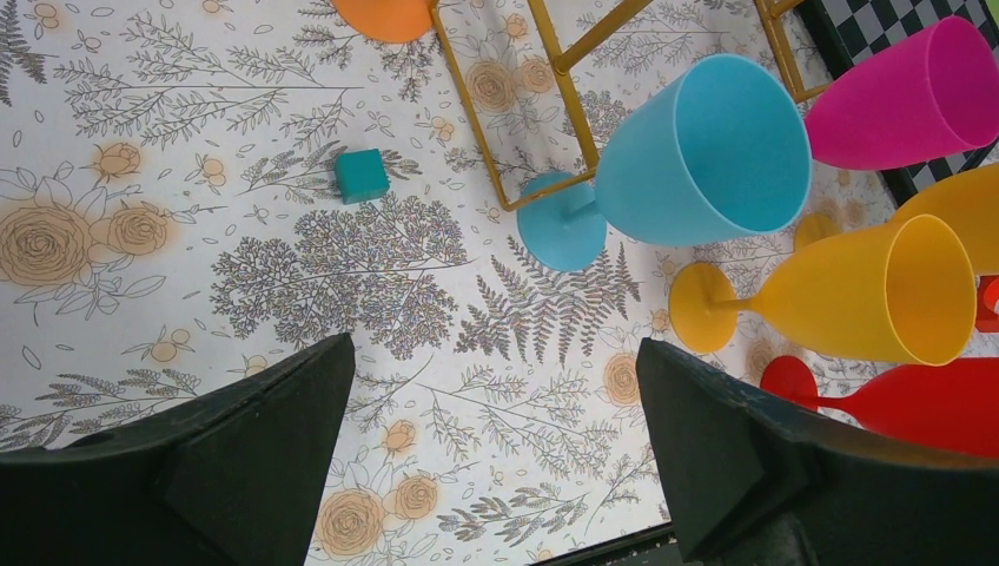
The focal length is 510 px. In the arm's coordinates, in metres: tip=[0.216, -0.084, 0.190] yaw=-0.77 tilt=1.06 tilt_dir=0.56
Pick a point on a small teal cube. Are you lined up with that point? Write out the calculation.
Small teal cube: at (362, 177)
Where the gripper would land if lowered straight down: (382, 353)
Error right in the image: about -0.020 m
Error up in the image: about 0.103 m
Image right, in the arm's axes = (cos(yaw), sin(yaw)) = (cos(-0.77), sin(-0.77)) = (0.718, -0.696)
Image up, in the arm's axes = (-sin(yaw), cos(yaw)) = (0.696, 0.718)
Move = error right * image right + error up * image up = -0.020 * (0.718, -0.696) + 0.103 * (0.696, 0.718) = (0.057, 0.088) m
New position = tip + move = (0.216, -0.084) + (0.057, 0.088) = (0.273, 0.004) m
Length of the move = sqrt(0.057^2 + 0.088^2) = 0.105 m
Lined up (within 0.02 m)? 0.105 >= 0.02, so no
